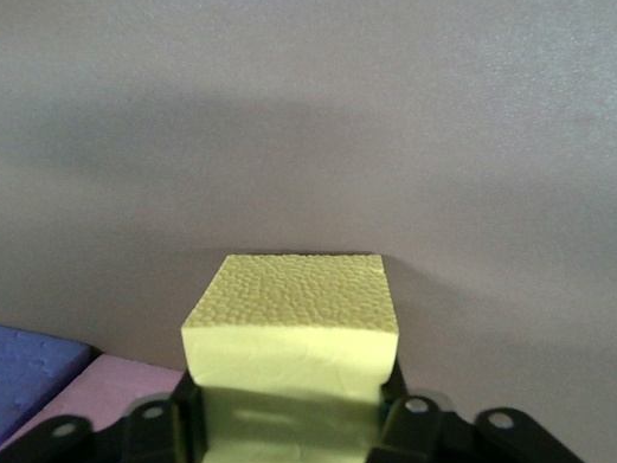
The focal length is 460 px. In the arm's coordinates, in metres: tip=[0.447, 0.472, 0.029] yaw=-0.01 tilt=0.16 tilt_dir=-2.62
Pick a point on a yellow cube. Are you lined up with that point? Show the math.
Yellow cube: at (293, 366)
Where the gripper would land: (297, 362)
Error right in the picture: about 0.006 m
Error up in the picture: about 0.020 m
Picture right, in the arm's axes = (cos(yaw), sin(yaw)) = (cos(-0.01), sin(-0.01)) = (1.000, -0.010)
Picture up, in the arm's axes = (-sin(yaw), cos(yaw)) = (0.010, 1.000)
Move = error right * picture right + error up * picture up = 0.006 * (1.000, -0.010) + 0.020 * (0.010, 1.000) = (0.006, 0.020) m
Target = tip + move = (0.447, 0.472) + (0.006, 0.020) = (0.453, 0.492) m
Distance to move = sqrt(0.006^2 + 0.020^2) = 0.021 m
Lined up (within 0.02 m)? 0.021 >= 0.02, so no
